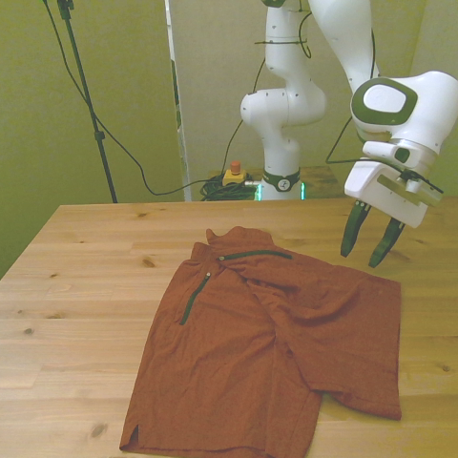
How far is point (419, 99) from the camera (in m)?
0.631
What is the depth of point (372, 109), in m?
0.648
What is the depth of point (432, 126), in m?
0.621
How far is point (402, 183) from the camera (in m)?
0.657
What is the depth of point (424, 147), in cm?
62.3
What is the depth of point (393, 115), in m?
0.634
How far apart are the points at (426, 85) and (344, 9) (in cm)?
21.6
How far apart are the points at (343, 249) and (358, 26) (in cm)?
43.5
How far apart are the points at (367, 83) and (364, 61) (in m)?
0.147
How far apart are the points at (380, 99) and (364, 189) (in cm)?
16.4
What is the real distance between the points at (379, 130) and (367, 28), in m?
0.223
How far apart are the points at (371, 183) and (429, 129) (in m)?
0.134
